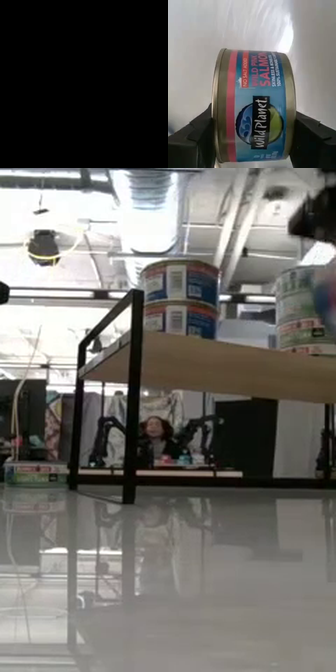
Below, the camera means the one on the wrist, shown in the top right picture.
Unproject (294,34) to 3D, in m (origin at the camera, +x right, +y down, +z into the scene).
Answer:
(0.071, -0.083, 0.263)

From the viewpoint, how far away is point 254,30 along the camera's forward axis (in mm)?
259

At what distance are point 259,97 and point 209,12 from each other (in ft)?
0.734

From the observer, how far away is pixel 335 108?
0.299m

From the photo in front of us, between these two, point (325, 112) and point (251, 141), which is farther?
point (325, 112)

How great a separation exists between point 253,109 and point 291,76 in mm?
31

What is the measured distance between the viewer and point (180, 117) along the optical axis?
0.971 ft

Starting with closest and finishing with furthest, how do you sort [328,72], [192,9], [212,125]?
[212,125]
[192,9]
[328,72]

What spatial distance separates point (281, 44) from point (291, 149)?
0.684 ft

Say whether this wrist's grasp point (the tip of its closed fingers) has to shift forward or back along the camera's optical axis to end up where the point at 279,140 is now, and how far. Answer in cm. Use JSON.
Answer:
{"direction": "back", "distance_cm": 2.5}

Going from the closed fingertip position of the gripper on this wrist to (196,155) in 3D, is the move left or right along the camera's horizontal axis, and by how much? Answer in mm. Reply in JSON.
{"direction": "left", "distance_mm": 21}

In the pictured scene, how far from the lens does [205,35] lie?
0.258 m

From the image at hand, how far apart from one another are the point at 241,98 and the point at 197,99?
0.757 ft

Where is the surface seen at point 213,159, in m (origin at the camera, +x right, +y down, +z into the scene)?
(-0.023, 0.044, 0.086)

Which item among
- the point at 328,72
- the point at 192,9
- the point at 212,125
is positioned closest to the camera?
the point at 212,125

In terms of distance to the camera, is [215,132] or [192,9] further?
[192,9]

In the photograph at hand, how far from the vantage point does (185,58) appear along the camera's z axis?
267 millimetres

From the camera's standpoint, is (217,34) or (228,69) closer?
(228,69)

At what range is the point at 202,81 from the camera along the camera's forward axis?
27.8 centimetres

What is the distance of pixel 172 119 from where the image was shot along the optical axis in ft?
0.974

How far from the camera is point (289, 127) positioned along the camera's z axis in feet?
0.275

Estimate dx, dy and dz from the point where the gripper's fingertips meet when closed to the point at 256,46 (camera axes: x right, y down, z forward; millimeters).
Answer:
(8, -84, 156)

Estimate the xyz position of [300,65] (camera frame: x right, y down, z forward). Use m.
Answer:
(0.084, -0.033, 0.277)

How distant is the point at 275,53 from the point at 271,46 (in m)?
0.169

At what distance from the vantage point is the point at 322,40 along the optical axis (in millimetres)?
267

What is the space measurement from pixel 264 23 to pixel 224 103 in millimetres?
212

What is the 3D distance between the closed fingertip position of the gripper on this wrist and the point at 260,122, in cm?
2.9
